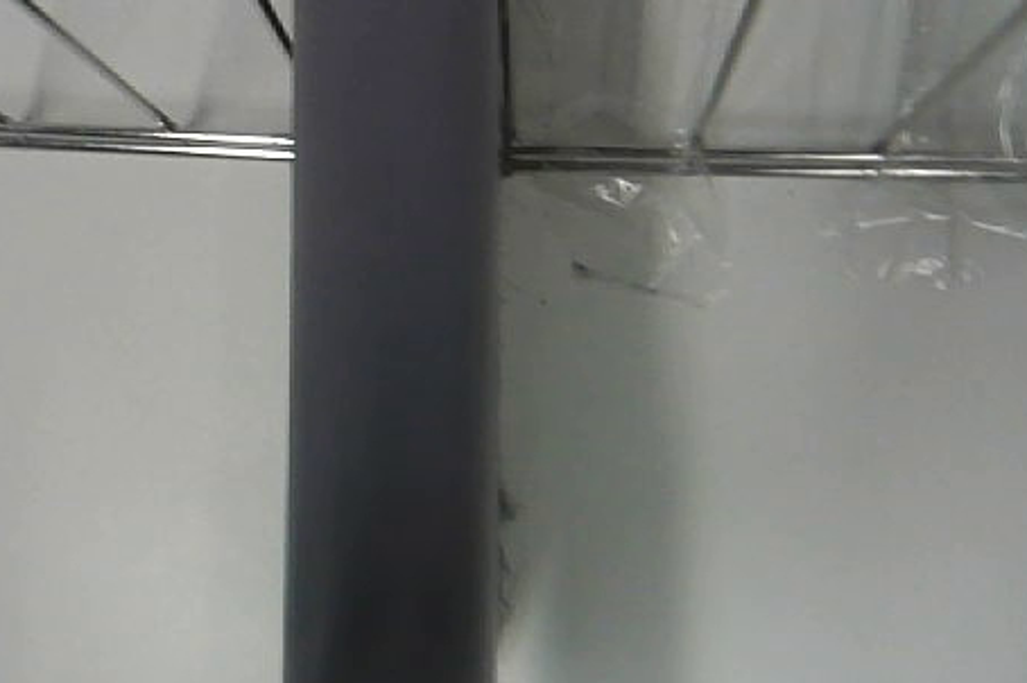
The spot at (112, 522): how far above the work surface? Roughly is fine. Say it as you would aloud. Zero millimetres
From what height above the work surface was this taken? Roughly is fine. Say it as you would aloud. Two hundred fifty-four millimetres
